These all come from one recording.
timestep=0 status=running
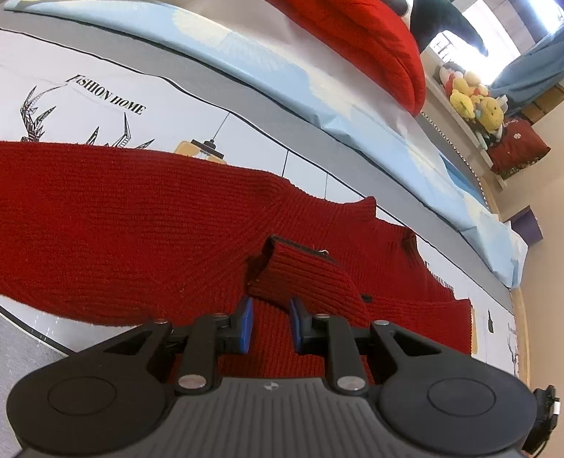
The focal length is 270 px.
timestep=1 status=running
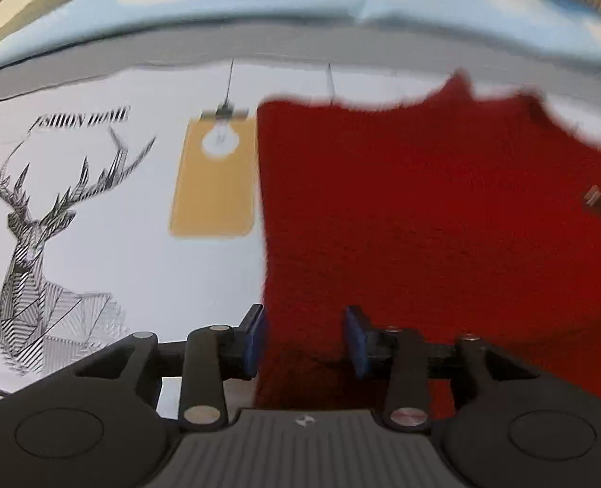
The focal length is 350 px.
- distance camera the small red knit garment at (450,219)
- 216 mm
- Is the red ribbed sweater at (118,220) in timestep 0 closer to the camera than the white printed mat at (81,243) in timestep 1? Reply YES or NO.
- YES
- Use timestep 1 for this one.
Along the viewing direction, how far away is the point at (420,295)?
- 194 mm
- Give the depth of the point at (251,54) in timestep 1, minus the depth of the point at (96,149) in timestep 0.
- 122 mm
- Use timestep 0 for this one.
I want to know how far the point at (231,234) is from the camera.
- 244 mm
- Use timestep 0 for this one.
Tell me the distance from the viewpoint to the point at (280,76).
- 431 mm
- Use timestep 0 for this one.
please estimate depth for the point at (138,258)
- 188 mm
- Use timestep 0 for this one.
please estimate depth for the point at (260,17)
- 417 mm
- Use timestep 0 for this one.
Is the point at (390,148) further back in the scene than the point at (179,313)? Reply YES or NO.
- YES
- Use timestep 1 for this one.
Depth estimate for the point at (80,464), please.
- 42 mm
